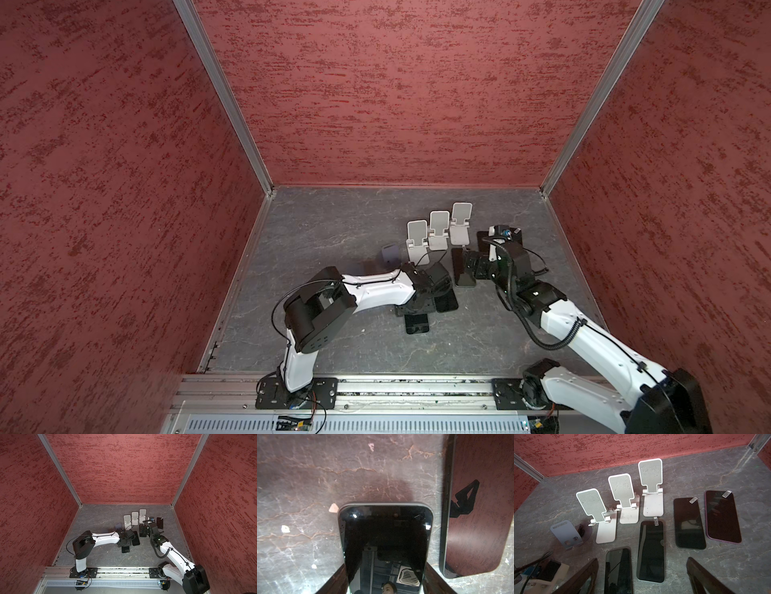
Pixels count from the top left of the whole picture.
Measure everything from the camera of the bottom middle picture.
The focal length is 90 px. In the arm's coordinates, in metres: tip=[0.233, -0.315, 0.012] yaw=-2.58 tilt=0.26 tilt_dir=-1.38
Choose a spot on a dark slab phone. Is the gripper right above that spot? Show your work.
Dark slab phone: at (479, 524)
Going straight down, the gripper lands at: (383, 561)
Error right in the picture ≈ 0.103 m
Error up in the picture ≈ 0.039 m
Picture right, in the arm's axes = (cos(yaw), sin(yaw)) = (cos(-2.58), sin(-2.58)) = (-0.846, -0.533)
Picture up, in the arm's axes = (-sin(yaw), cos(yaw)) = (0.533, -0.846)
Move = error right · picture right + error up · picture up = 0.103 · (-0.846, -0.533) + 0.039 · (0.533, -0.846) = (-0.066, -0.088) m
New position = tip + move = (0.233, -0.315) + (-0.066, -0.088) = (0.167, -0.403) m
Length of the move = √((-0.066)² + (-0.088)²) = 0.110 m
Lined up (within 0.02 m)? 0.110 ≥ 0.02, so no
